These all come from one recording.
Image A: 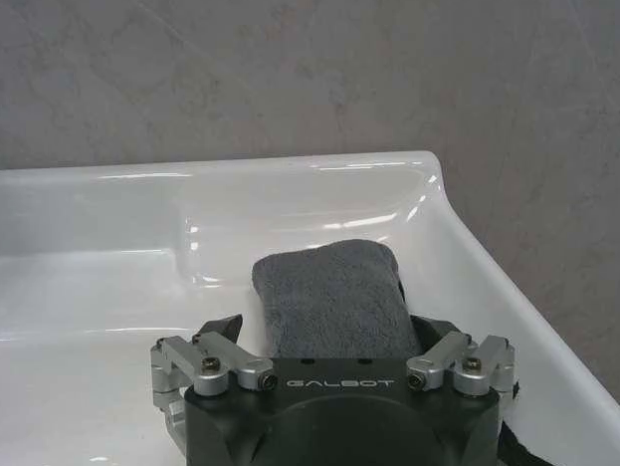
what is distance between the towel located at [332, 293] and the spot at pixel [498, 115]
23.4 cm
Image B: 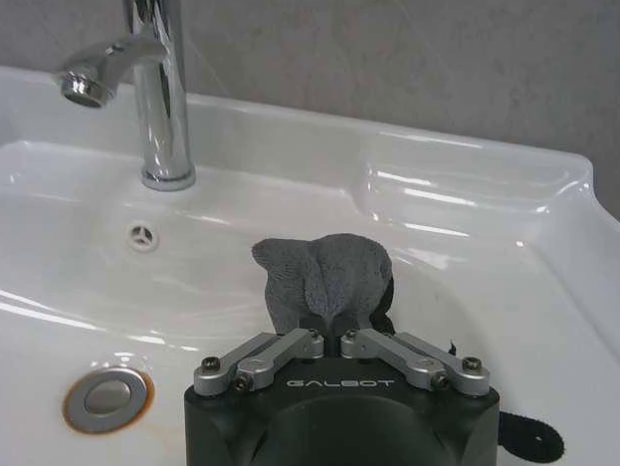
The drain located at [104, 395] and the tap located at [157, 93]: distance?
24.6 cm
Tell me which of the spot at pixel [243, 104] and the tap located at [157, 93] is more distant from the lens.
the spot at pixel [243, 104]
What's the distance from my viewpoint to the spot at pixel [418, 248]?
34.5 cm
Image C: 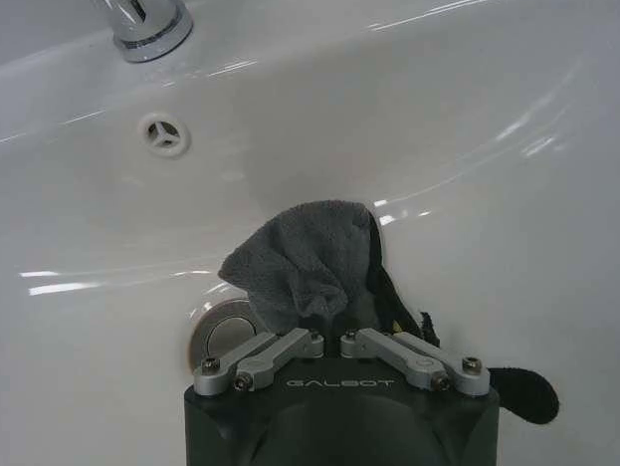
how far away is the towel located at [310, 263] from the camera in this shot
20.8 cm
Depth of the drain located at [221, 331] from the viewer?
26.8 cm
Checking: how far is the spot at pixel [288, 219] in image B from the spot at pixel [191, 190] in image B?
9.6 cm
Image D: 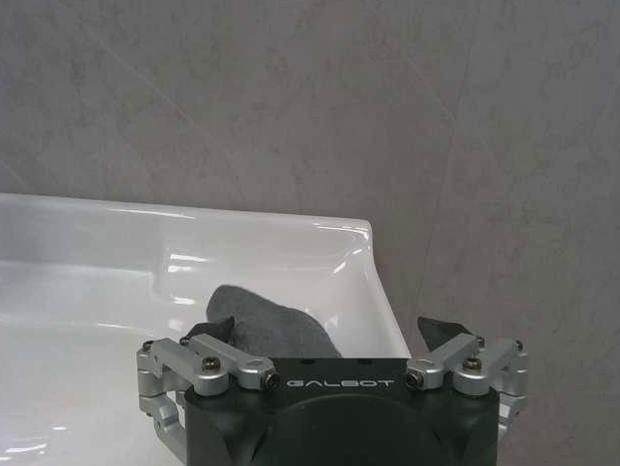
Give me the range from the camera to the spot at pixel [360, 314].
33.8 cm
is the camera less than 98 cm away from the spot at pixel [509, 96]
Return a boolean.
true
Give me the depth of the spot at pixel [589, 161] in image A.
36.9 cm
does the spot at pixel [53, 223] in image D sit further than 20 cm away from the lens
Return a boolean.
true
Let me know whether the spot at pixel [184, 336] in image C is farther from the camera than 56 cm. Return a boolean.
false
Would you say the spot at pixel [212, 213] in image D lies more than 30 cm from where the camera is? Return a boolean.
true
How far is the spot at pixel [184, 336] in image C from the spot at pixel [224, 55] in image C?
18.9 cm
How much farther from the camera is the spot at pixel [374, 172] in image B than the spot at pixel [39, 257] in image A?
6.8 cm
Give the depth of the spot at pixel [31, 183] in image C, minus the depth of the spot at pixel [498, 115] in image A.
-8.1 cm
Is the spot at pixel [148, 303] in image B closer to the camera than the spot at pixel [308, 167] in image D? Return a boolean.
true
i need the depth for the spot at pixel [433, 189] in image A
31.3 cm
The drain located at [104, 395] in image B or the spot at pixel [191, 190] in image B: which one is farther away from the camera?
the spot at pixel [191, 190] in image B
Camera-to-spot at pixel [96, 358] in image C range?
28.5 cm
